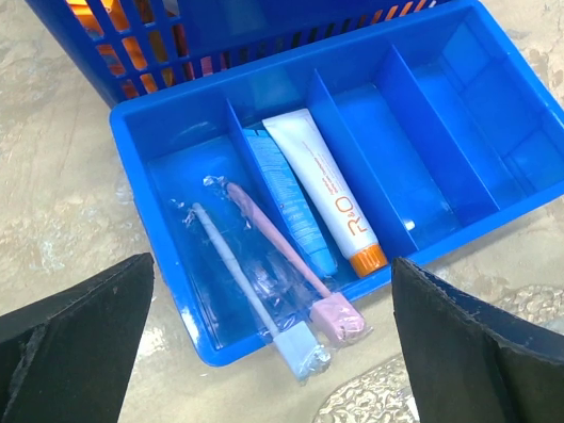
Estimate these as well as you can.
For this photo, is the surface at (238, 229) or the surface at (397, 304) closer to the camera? the surface at (397, 304)
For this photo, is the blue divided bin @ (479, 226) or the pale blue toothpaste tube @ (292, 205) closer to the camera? the blue divided bin
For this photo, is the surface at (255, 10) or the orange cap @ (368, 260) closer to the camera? the surface at (255, 10)
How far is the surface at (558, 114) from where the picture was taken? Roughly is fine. around 34 centimeters
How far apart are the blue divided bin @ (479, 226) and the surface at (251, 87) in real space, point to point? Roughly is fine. around 21 centimeters
